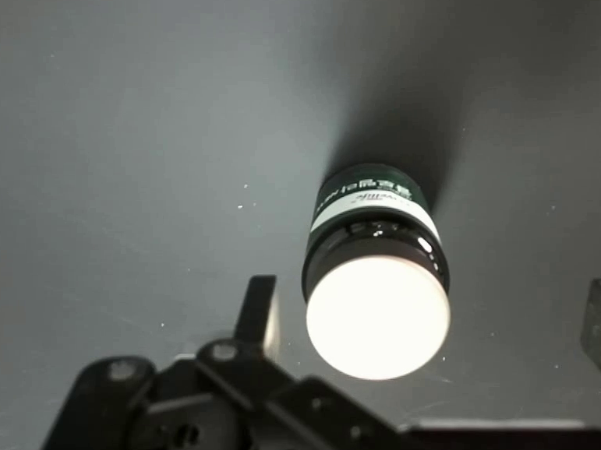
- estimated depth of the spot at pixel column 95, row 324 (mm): 368
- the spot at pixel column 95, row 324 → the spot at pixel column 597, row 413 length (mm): 328
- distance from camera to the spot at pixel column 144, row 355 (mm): 374
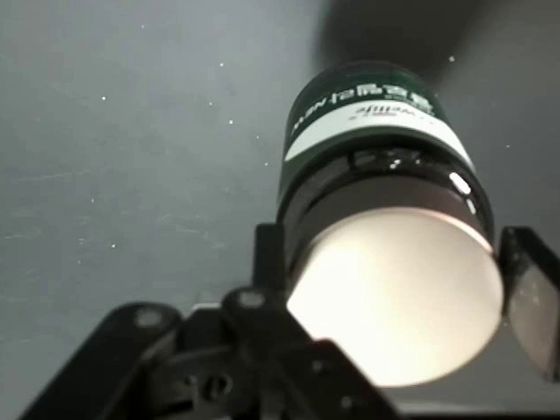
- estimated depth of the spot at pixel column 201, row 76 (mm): 321
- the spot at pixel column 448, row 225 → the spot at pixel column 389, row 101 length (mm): 63
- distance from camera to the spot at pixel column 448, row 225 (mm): 154
